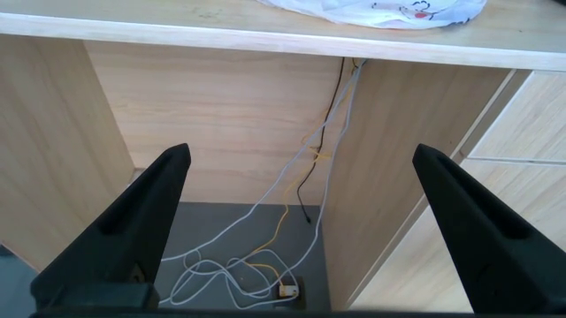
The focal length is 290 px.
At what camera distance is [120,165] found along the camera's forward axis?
3.185 feet

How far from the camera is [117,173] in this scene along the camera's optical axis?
37.55 inches

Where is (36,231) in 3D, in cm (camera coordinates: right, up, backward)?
(-55.3, -14.4, -64.5)

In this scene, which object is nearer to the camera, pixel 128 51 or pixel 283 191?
pixel 128 51

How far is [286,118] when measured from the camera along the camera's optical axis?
949 mm

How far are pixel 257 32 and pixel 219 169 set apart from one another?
0.900 m

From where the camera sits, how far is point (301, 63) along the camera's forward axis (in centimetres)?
81.3

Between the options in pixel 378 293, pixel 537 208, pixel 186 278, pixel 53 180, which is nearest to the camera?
pixel 537 208

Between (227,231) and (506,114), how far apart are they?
1.043 m

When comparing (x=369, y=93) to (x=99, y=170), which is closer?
(x=369, y=93)

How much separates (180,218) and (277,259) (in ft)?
1.458

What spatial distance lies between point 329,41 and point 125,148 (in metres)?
0.953

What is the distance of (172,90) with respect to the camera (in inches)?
33.98

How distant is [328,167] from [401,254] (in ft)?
1.788

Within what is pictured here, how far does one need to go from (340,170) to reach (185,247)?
681 millimetres

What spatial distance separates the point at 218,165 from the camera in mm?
1097

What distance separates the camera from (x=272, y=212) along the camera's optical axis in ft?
4.112

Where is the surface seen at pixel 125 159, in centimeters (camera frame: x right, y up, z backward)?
(-55.2, 2.5, -100.2)

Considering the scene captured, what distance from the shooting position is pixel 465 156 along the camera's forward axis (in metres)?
0.389

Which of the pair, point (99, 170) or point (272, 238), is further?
point (272, 238)

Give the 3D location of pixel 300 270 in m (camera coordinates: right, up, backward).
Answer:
(0.057, -0.395, -1.110)

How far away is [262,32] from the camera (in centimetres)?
24.7

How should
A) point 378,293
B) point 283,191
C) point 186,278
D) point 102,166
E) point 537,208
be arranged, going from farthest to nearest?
point 283,191
point 186,278
point 102,166
point 378,293
point 537,208
